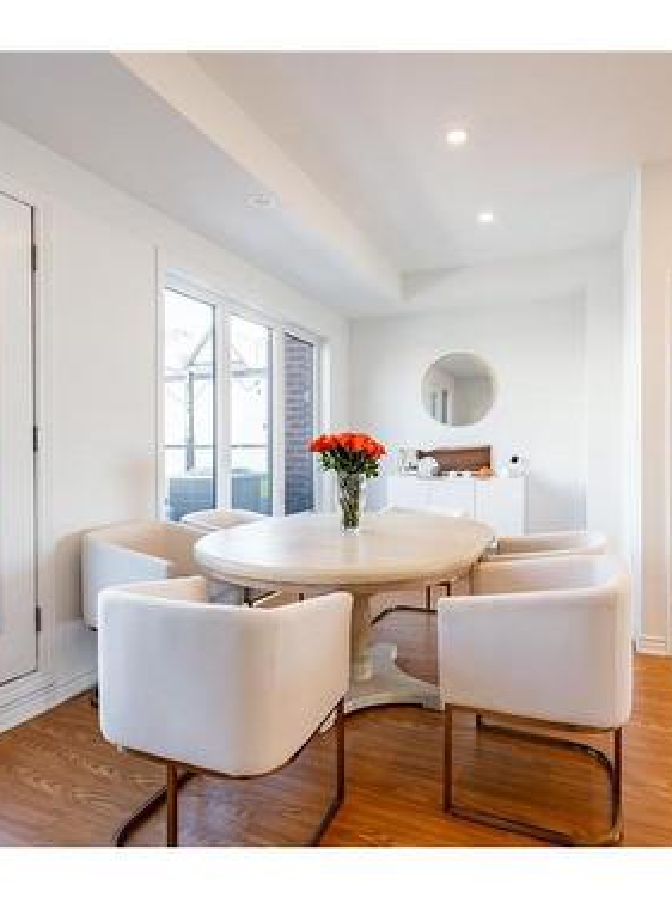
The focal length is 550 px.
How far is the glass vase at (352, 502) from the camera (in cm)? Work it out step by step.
Opposite edges: (351, 473), (351, 532)
Real span ≈ 26.8 cm
Span in pixels = 532 − 473 = 59 px
Distance = focal length × real span / span in pixels = 550 × 26.8 / 59 = 249.8 cm
